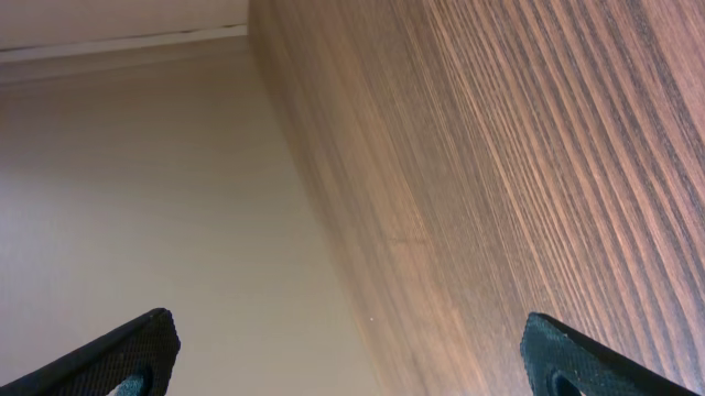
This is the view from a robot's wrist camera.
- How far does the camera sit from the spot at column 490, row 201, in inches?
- It's 10.2 in away.
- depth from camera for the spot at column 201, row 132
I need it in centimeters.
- 66.1 cm, roughly.
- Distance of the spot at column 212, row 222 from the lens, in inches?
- It's about 25.2 in away.
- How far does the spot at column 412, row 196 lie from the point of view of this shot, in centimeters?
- Around 35.2 cm.
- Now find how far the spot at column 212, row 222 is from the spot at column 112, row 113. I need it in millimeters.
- Estimated: 256 mm.
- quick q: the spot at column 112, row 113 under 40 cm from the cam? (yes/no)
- No
